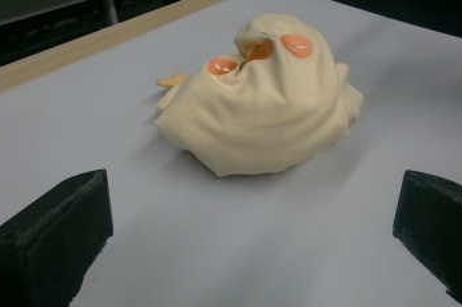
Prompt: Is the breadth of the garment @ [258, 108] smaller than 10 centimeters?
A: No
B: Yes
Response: A: No

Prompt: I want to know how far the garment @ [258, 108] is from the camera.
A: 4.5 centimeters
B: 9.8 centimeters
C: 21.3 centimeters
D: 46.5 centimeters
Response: C: 21.3 centimeters

